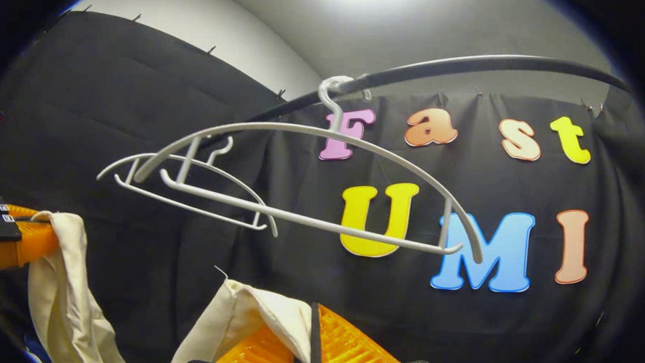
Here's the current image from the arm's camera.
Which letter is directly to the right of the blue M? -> I
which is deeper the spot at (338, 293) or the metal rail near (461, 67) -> the spot at (338, 293)
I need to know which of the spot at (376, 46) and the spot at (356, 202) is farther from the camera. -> the spot at (376, 46)
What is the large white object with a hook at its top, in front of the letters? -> A clothes hanger
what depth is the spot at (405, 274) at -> ~26.2 inches
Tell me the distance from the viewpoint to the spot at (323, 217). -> ~37.1 inches
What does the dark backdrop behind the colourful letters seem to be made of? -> Black fabric
